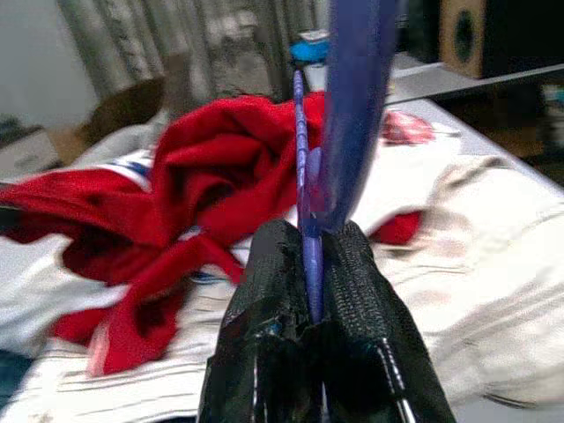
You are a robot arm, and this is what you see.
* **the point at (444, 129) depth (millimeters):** 316
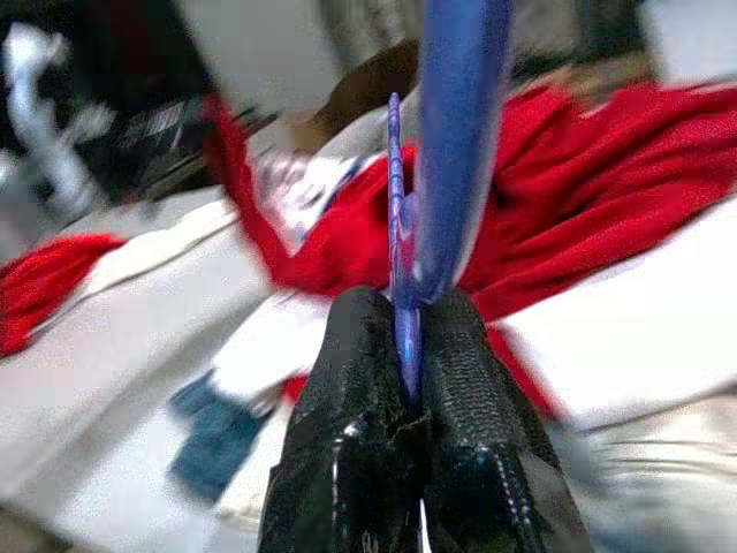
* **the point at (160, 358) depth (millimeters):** 488
